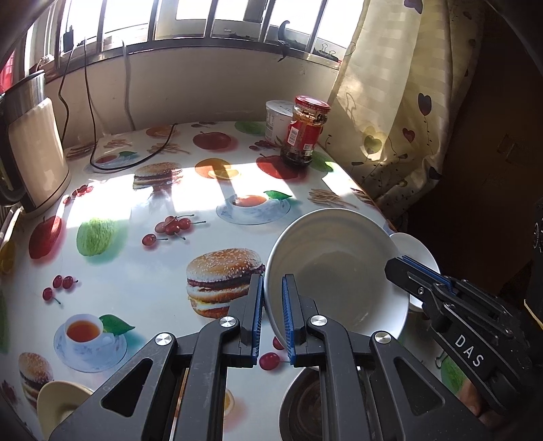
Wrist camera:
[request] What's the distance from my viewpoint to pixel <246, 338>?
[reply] approximately 73 mm
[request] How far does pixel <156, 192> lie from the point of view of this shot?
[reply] approximately 279 mm
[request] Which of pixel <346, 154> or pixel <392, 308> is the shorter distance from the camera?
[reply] pixel <392, 308>
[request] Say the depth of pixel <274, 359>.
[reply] approximately 175 mm
